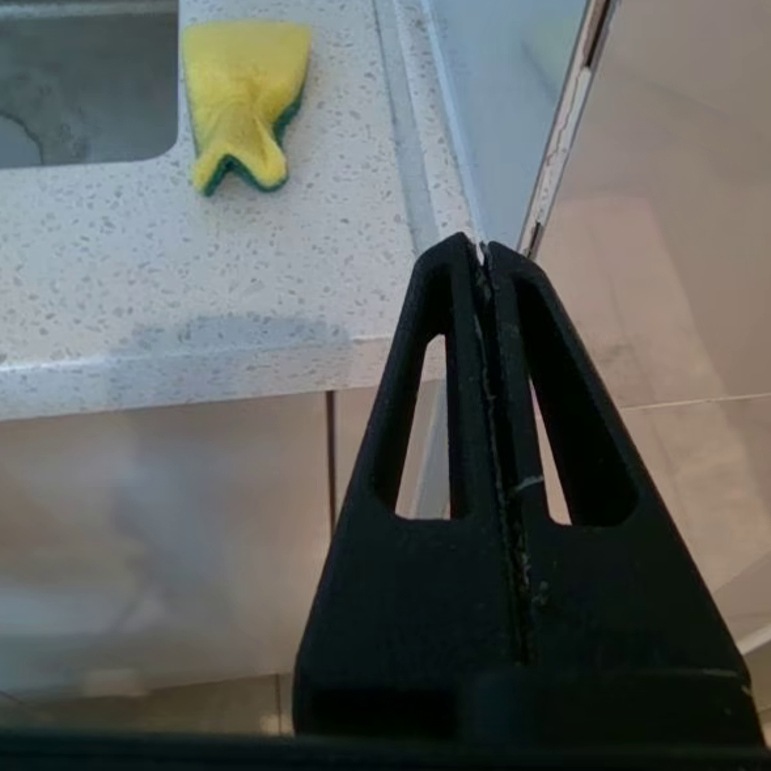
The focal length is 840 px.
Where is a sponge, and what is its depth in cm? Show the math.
Location: (241, 55)
Endpoints: (190, 107), (297, 107)
Size in pixels = 297 - 190 = 107 px
True size ≈ 4.8 cm
Distance from the camera = focal length * true size / size in pixels = 840 * 4.8 / 107 = 37.7 cm
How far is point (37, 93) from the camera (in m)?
0.69
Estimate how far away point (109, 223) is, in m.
0.35
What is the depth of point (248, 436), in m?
0.39
